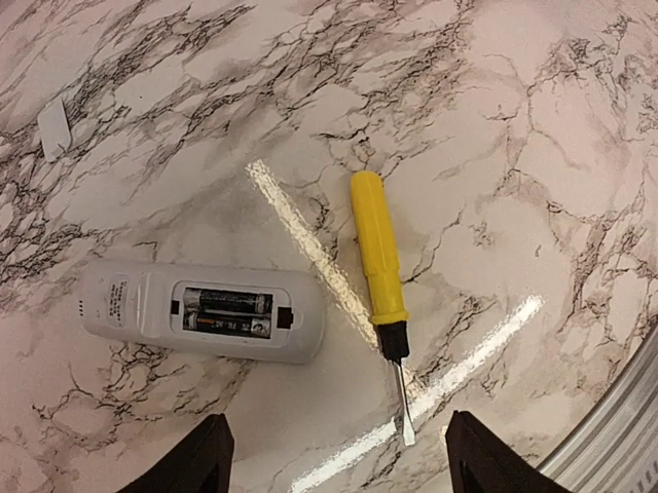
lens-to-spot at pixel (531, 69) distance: 21.6 centimetres
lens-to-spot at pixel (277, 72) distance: 20.6 centimetres
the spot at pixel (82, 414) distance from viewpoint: 16.6 centimetres
